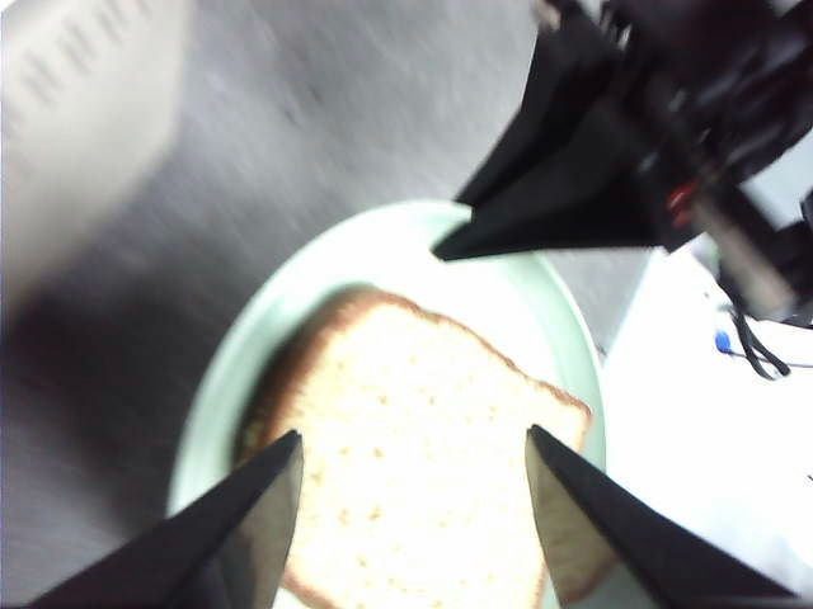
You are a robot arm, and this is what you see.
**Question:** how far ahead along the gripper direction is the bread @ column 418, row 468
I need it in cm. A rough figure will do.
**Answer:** Approx. 5 centimetres.

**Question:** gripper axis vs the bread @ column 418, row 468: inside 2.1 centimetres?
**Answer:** no

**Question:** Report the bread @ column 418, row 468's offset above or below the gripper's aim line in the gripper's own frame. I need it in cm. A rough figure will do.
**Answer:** 4 centimetres down.

